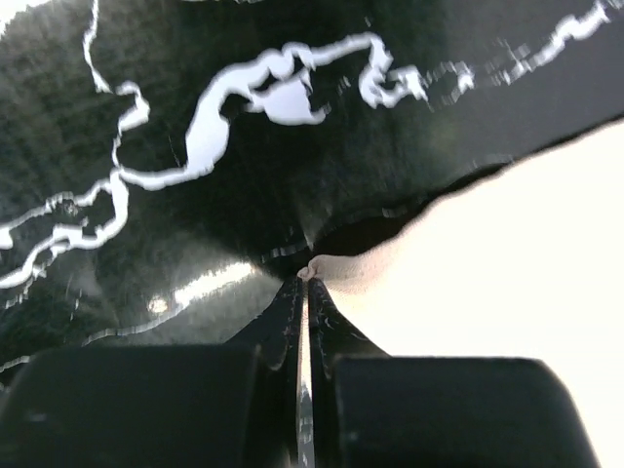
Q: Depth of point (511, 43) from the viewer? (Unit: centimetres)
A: 12.3 cm.
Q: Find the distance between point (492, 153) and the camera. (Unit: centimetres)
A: 14.5 cm.
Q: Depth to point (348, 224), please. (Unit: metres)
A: 0.145 m.
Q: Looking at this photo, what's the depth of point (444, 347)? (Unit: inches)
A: 7.9 in.
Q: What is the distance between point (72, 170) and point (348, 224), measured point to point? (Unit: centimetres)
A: 9.2 cm.
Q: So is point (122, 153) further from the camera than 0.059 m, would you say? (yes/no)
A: Yes.
